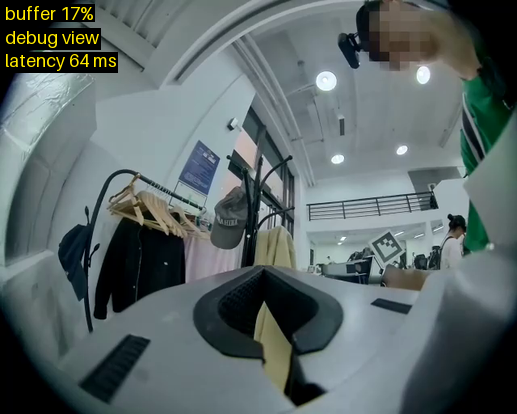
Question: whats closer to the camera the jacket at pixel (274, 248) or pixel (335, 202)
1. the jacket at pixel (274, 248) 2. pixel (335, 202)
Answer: 1

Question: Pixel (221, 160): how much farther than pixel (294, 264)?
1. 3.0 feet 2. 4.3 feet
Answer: 1

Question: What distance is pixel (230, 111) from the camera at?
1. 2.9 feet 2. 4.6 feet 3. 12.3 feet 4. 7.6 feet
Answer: 2

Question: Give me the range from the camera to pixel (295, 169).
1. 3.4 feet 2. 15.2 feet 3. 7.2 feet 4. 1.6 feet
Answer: 2

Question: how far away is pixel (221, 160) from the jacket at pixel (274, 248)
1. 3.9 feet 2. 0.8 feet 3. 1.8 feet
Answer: 1

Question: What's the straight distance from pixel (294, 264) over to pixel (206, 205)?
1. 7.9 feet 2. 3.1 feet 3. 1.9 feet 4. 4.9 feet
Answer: 2

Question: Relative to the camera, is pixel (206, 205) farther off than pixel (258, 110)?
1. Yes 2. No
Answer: 2

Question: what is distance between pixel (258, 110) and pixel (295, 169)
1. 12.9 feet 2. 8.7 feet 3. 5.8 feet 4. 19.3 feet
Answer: 2

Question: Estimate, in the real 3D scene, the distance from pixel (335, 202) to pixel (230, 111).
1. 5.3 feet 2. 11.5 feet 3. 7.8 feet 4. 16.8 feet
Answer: 4

